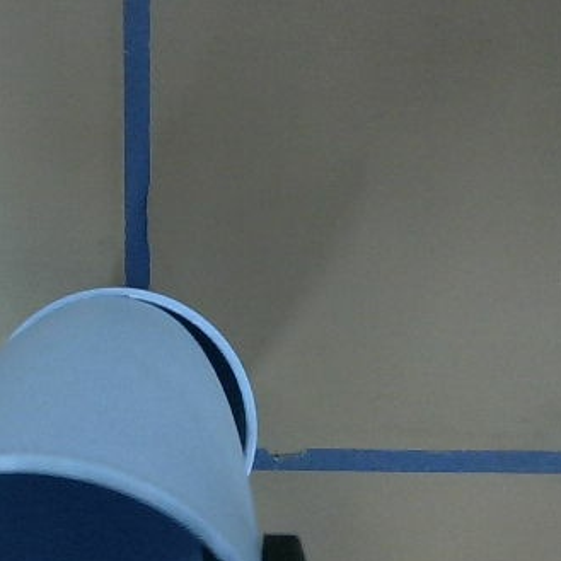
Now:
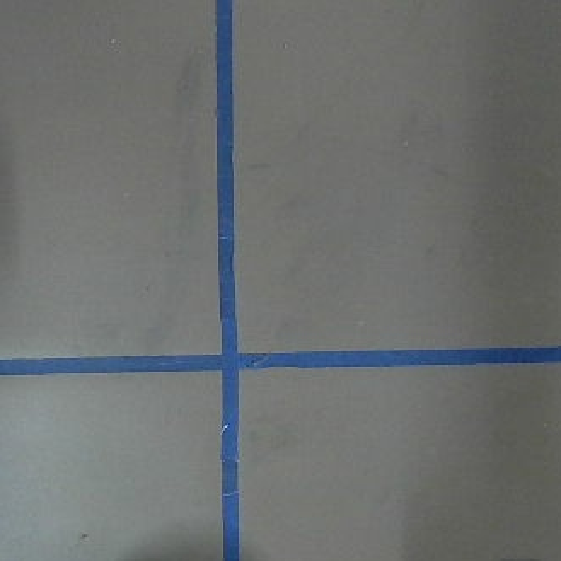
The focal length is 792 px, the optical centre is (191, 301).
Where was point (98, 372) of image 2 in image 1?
[529, 472]
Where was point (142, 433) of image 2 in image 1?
out of view
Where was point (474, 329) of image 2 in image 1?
out of view
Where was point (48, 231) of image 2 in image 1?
[477, 264]
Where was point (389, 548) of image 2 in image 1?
out of view
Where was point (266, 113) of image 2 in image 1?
out of view
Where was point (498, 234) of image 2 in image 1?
out of view
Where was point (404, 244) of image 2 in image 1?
out of view
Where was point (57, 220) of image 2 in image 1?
[492, 249]
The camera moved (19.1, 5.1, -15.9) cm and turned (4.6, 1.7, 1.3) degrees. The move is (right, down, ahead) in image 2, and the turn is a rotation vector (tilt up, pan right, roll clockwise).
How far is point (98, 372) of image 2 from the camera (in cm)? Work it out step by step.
In image 1: (529, 472)
Lens distortion: small
Without the rotation = (529, 472) rotated by (-4.6, -1.7, -1.3) degrees = (513, 530)
Disparity in x = 513 - 98 = 415 px
Pixels from centre = 513 - 191 = 322 px
Depth = (focal length * move right - pixels from centre * move ahead) / disparity = (792 * 19.1 - 322 * (-15.9)) / 415 = (15127.2 - (-5119.8)) / 415 = 20247 / 415 = 48.8 cm
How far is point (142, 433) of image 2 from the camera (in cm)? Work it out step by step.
In image 1: out of view, so can't triangulate
Depth: about 49.2 cm
